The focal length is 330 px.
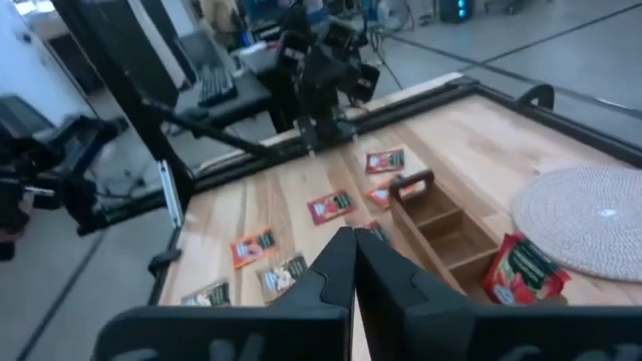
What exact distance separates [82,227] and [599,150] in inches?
41.22

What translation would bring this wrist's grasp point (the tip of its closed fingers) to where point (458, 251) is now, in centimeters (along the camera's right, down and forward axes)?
(16.4, 6.8, 30.3)

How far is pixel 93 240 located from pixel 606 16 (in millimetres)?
5153

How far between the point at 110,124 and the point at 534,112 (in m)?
1.095

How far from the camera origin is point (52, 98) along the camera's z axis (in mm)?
3397

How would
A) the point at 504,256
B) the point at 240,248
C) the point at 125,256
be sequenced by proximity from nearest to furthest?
the point at 504,256 < the point at 240,248 < the point at 125,256

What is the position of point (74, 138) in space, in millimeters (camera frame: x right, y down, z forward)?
(-684, -122, 894)

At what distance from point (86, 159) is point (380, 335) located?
966 mm

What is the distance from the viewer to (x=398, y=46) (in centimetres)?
436.6

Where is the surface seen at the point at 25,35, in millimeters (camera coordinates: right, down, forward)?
(-3119, -1553, 3409)

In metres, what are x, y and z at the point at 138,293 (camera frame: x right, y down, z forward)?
(-1.082, 0.655, 1.915)

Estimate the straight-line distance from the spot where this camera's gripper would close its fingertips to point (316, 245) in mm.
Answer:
413

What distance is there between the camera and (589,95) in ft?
7.220

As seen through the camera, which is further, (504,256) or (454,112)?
(454,112)

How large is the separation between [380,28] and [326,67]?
5.083 meters

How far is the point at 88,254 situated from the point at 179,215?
232.8cm

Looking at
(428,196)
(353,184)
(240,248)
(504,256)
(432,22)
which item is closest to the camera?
(504,256)

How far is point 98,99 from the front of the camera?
3.857 metres

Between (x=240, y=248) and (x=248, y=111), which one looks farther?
(x=248, y=111)

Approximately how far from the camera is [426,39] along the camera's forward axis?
4.330 m

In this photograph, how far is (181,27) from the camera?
4391 millimetres

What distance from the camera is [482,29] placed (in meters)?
4.016

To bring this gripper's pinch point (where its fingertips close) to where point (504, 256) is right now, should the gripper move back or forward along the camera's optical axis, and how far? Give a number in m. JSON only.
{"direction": "forward", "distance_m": 0.224}

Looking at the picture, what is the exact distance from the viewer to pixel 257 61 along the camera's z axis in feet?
3.880

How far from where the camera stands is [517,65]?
2.915 metres

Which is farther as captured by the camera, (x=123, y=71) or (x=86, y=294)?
(x=86, y=294)

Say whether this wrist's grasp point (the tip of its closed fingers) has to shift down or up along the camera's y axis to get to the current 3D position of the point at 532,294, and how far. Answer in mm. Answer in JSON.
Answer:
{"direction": "down", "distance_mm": 85}
